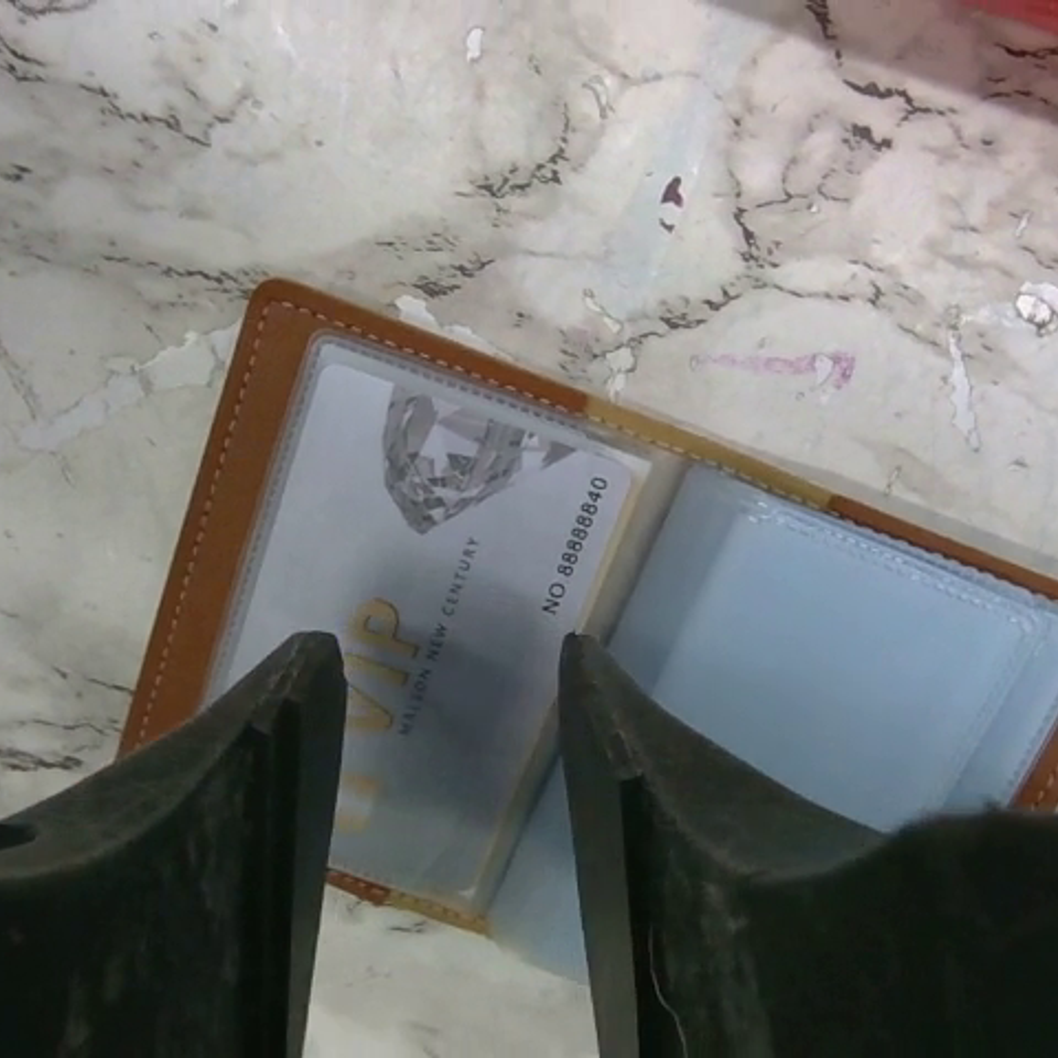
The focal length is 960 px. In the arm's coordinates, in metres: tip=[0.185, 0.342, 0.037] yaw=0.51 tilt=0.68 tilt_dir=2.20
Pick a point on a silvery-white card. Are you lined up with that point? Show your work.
Silvery-white card: at (457, 578)
Where the gripper would land if it went straight down: (462, 625)
Error right in the image ≈ 0.000 m
Error up in the image ≈ 0.008 m
Image right, in the arm's axes = (cos(yaw), sin(yaw)) = (cos(0.51), sin(0.51)) = (0.873, 0.488)
Image up, in the arm's axes = (-sin(yaw), cos(yaw)) = (-0.488, 0.873)
Move = error right × image right + error up × image up = 0.000 × (0.873, 0.488) + 0.008 × (-0.488, 0.873) = (-0.004, 0.007) m
Target = tip + move = (0.185, 0.342) + (-0.004, 0.007) = (0.181, 0.349) m
Distance to move = √((-0.004)² + 0.007²) = 0.008 m
Lined up (within 0.02 m)? 0.008 < 0.02, so yes
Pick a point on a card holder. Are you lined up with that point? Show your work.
Card holder: at (230, 497)
Where the gripper would land if it went straight down: (462, 625)
Error right in the image ≈ -0.042 m
Error up in the image ≈ 0.021 m
Image right, in the arm's axes = (cos(yaw), sin(yaw)) = (cos(0.51), sin(0.51)) = (0.873, 0.488)
Image up, in the arm's axes = (-sin(yaw), cos(yaw)) = (-0.488, 0.873)
Move = error right × image right + error up × image up = -0.042 × (0.873, 0.488) + 0.021 × (-0.488, 0.873) = (-0.047, -0.002) m
Target = tip + move = (0.185, 0.342) + (-0.047, -0.002) = (0.138, 0.340) m
Distance to move = √((-0.047)² + (-0.002)²) = 0.047 m
Lined up (within 0.02 m)? 0.047 ≥ 0.02, so no
